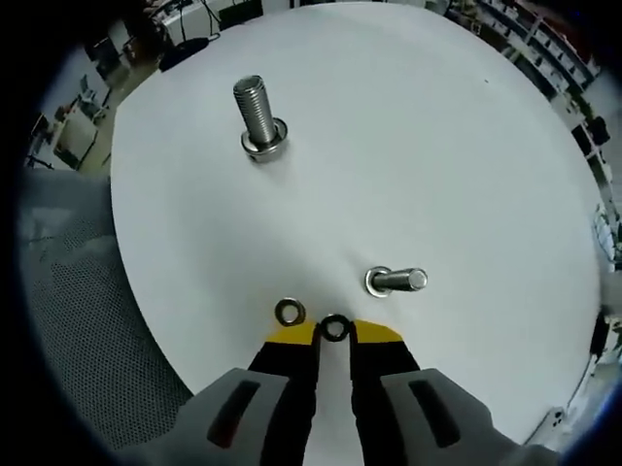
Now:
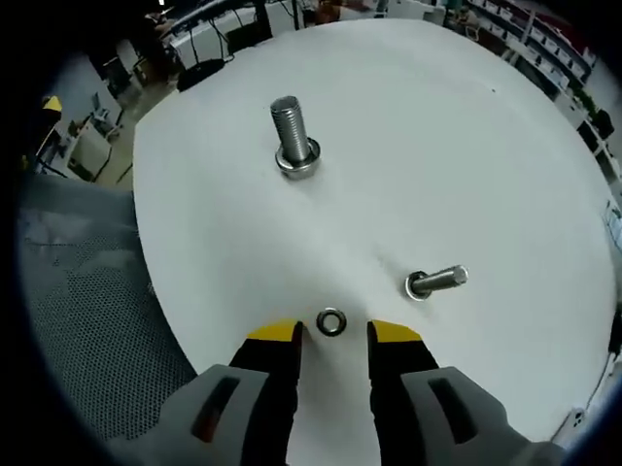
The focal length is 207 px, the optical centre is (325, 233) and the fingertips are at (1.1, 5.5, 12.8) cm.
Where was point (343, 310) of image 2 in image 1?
[303, 302]
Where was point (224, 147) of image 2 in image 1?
[195, 128]
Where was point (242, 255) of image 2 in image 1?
[206, 242]
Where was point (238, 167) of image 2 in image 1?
[207, 149]
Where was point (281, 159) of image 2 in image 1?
[247, 141]
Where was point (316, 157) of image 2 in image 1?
[282, 139]
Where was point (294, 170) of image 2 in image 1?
[260, 152]
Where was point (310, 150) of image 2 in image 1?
[276, 132]
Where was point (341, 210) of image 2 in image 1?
[305, 196]
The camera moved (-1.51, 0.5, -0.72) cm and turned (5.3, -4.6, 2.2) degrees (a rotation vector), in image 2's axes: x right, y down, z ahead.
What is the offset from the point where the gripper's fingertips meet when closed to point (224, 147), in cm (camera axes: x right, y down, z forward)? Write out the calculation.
Same point in image 1: (195, 128)
Lens distortion: too large to triangulate
Estimated depth ≈ 18.9 cm
Right of the camera ≈ -11.0 cm
Down from the camera ≈ -9.3 cm
Offset = (right, down, depth) - fingertips = (-11.0, -9.3, 18.9) - (1.1, 5.5, 12.8) = (-12.1, -14.8, 6.1) cm
Between the fingers? no
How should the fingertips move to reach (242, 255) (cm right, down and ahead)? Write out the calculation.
Same point in image 1: (206, 242)
Lens distortion: too large to triangulate
Estimated depth ≈ 14.7 cm
Right of the camera ≈ -6.3 cm
Down from the camera ≈ 1.7 cm
Offset = (right, down, depth) - fingertips = (-6.3, 1.7, 14.7) - (1.1, 5.5, 12.8) = (-7.4, -3.8, 1.9) cm
Between the fingers? no
